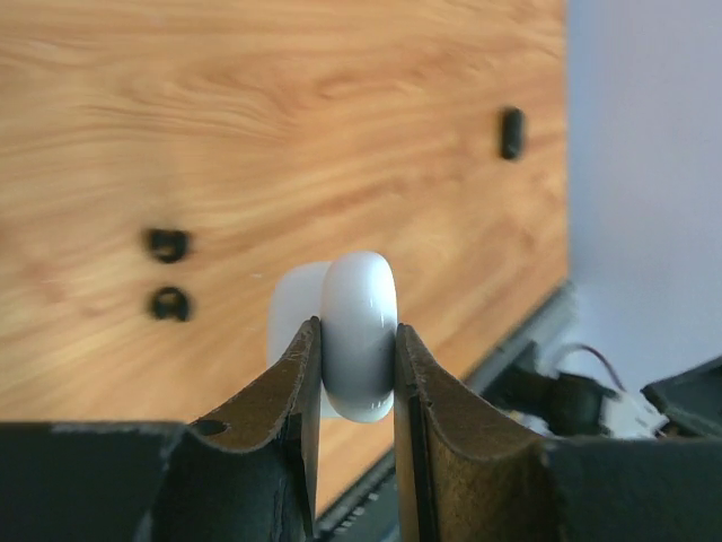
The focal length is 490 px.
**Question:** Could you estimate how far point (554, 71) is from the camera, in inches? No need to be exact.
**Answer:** Approximately 29in

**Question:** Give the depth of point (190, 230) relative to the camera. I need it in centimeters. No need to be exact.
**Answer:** Approximately 32cm

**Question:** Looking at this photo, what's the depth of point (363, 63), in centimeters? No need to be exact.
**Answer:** Approximately 42cm

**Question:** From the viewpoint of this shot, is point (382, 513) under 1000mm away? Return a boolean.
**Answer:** True

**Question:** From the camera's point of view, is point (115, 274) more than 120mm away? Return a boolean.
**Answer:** True

